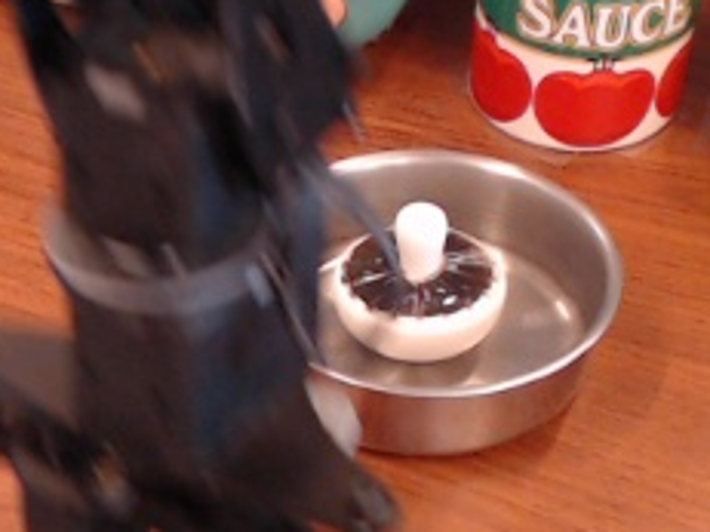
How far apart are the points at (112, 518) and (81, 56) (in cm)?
11.2
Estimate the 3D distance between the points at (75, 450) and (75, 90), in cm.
8.9
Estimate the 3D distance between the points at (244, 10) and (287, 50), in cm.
2.3
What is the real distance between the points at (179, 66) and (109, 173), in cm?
2.2
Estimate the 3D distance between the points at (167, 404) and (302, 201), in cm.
4.5
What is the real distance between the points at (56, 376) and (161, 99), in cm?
8.6
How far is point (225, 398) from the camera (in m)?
0.346
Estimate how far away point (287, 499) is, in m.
0.342
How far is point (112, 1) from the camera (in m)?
0.284
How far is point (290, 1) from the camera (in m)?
0.294
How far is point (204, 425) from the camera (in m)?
0.343
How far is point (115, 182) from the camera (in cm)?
31.4
